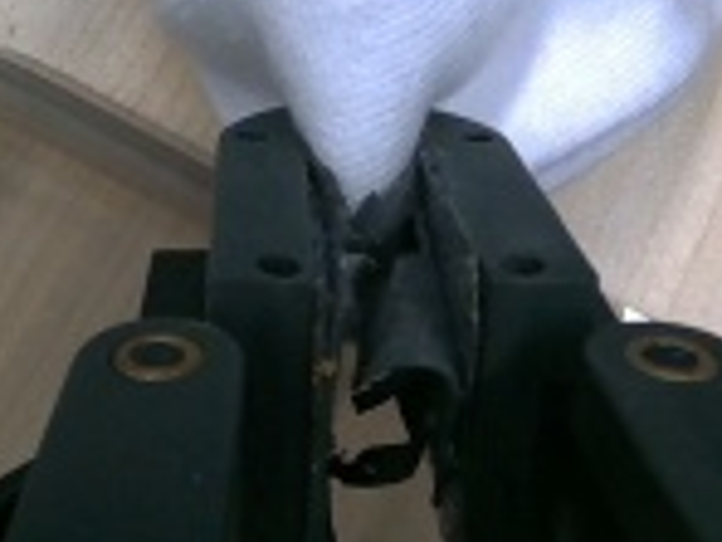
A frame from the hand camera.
Q1. Depth reading at point (529,187)? Give it in cm. Digits only.
A1. 8.7

Q2. Depth reading at point (65,7)? Give it in cm. Digits only.
A2. 13.0

Q3. Depth reading at point (95,417)? Give it in cm. Digits only.
A3. 6.4

Q4. Depth reading at point (334,173)? Give it in cm. Digits only.
A4. 8.9

Q5. Depth reading at point (651,388)? Give it in cm. Digits only.
A5. 6.9

Q6. Depth reading at point (665,285)? Give it in cm. Digits only.
A6. 13.5

Q7. Tell me the distance from the viewpoint to point (417,290). Give it in cm. Digits only.
A7. 8.8

Q8. how far point (651,388) from point (95,417)
Give it in cm. Digits only.
A8. 3.5

